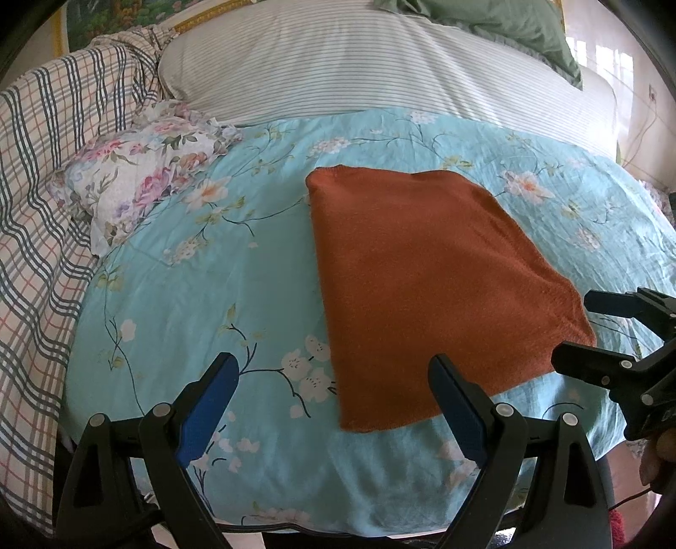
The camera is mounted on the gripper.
(1) How far away from the viewer does the surface at column 235, row 449 sit?
Solution: 15.8 cm
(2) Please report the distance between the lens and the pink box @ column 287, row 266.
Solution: I can't tell, because I don't see any pink box.
(3) Point to a turquoise floral sheet.
Solution: column 203, row 296
